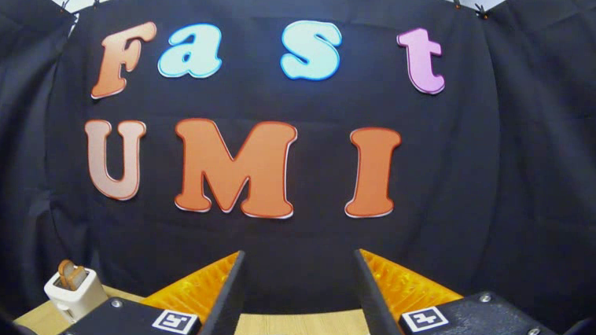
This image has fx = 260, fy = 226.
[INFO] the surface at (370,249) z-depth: 771 mm.
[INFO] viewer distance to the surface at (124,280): 731 mm.
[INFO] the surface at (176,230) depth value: 730 mm.
